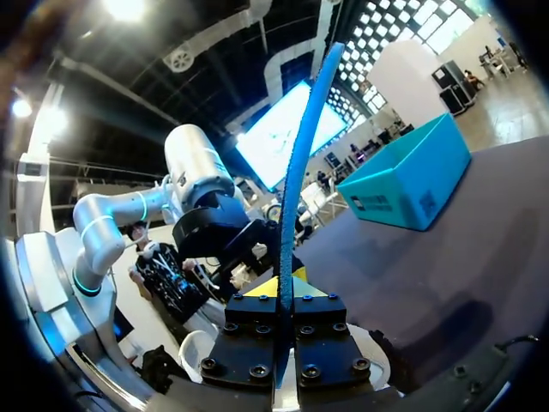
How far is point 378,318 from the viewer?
0.663ft

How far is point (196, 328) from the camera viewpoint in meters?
1.086

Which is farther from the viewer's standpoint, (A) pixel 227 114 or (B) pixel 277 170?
(A) pixel 227 114

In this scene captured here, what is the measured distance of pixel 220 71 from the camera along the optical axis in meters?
3.610

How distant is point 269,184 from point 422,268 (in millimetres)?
1745

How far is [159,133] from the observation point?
3.980m

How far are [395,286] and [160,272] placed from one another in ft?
5.103

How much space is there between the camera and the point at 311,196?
114.53 inches

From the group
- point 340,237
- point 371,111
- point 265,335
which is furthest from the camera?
point 371,111

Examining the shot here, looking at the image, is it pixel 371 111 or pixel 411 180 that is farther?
pixel 371 111

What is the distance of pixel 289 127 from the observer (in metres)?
1.615

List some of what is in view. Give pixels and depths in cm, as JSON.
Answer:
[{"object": "insole", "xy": [300, 155], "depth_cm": 7.5}]

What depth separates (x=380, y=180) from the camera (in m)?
0.326

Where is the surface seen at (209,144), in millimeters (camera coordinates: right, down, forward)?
(-141, -123, 296)

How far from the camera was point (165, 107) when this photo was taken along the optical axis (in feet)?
11.484

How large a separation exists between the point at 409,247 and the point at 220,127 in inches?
253.11

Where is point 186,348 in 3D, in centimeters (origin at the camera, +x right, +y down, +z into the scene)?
(-9.1, 12.5, 11.1)

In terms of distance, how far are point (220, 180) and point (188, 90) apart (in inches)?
206.63
